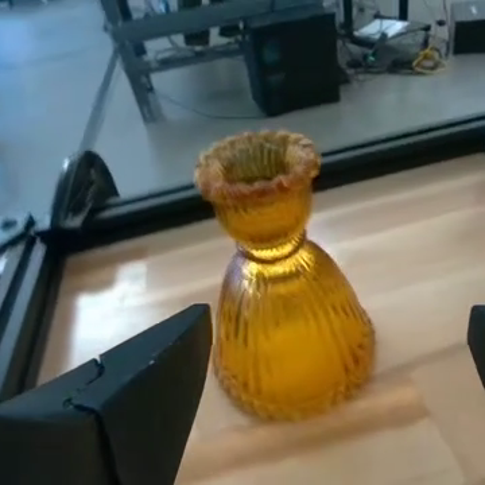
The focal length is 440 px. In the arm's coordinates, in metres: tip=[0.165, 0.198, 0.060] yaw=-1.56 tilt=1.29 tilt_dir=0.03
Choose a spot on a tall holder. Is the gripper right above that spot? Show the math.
Tall holder: at (294, 334)
Going straight down, the gripper lands at: (342, 463)
Error right in the image ≈ -0.016 m
Error up in the image ≈ 0.030 m
Image right, in the arm's axes = (cos(yaw), sin(yaw)) = (cos(-1.56), sin(-1.56)) = (0.011, -1.000)
Image up, in the arm's axes = (-sin(yaw), cos(yaw)) = (1.000, 0.011)
Move = error right × image right + error up × image up = -0.016 × (0.011, -1.000) + 0.030 × (1.000, 0.011) = (0.030, 0.016) m
Target = tip + move = (0.165, 0.198) + (0.030, 0.016) = (0.195, 0.214) m
Distance to move = √(0.030² + 0.016²) = 0.034 m
Lined up (within 0.02 m)? 0.034 ≥ 0.02, so no
